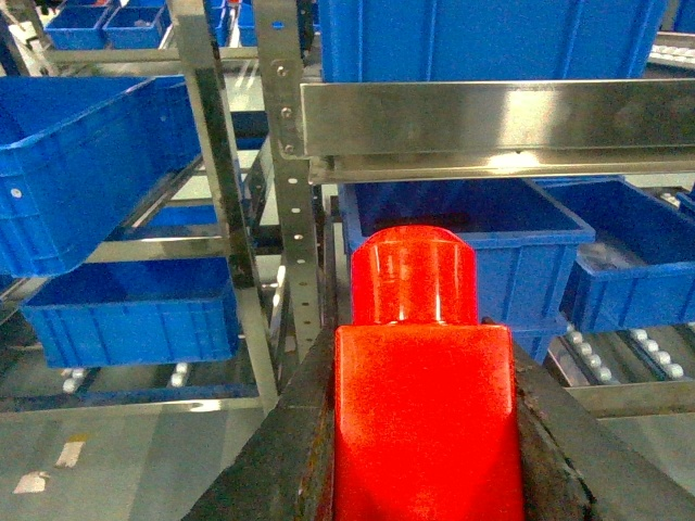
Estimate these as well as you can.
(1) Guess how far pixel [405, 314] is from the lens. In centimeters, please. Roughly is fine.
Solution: 8
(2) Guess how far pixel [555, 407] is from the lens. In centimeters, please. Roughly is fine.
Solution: 7
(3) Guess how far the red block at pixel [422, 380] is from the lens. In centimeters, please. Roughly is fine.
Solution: 7
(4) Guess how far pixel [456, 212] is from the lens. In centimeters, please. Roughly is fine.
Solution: 108
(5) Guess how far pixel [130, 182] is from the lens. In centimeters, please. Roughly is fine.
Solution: 71
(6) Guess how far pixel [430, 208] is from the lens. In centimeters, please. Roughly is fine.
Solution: 108
